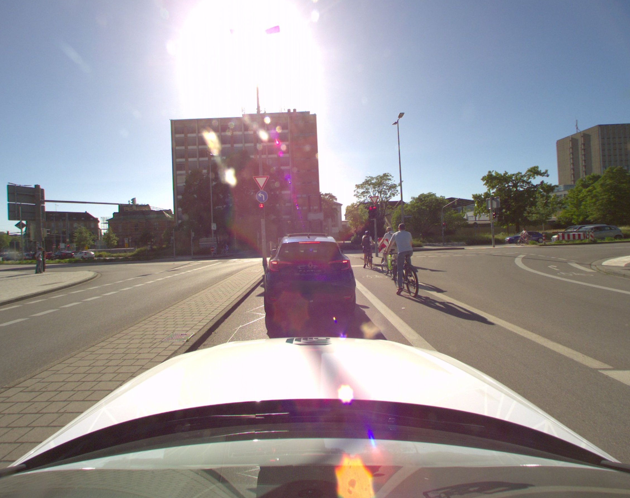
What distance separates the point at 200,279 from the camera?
10328 millimetres

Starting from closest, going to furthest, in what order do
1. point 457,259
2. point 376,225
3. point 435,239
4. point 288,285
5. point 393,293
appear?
point 288,285
point 393,293
point 457,259
point 376,225
point 435,239

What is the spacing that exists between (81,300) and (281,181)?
163 ft

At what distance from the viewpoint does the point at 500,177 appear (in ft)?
151

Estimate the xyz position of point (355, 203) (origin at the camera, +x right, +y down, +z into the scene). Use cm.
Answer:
(1040, -1165, 7024)

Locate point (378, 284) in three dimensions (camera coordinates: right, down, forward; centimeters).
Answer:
(191, 106, 847)

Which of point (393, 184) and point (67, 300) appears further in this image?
point (393, 184)

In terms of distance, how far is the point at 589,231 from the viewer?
2654 cm

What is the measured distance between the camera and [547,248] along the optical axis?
19.2m

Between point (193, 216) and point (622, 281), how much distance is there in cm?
4916

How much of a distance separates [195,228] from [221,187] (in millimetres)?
8894

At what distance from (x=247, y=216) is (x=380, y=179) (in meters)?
36.4

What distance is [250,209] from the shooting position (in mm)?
50605

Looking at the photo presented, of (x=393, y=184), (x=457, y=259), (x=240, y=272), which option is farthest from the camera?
(x=393, y=184)

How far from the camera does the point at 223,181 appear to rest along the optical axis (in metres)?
51.0

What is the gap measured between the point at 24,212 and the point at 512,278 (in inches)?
1115

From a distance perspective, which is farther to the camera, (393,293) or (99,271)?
(99,271)

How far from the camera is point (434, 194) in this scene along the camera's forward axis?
4455cm

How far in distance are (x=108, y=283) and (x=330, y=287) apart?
10547 mm

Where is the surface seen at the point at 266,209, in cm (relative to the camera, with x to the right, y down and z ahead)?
(-989, -791, 5362)

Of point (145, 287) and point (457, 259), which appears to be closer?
point (145, 287)

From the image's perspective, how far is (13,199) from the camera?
684 inches

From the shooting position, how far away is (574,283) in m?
8.22
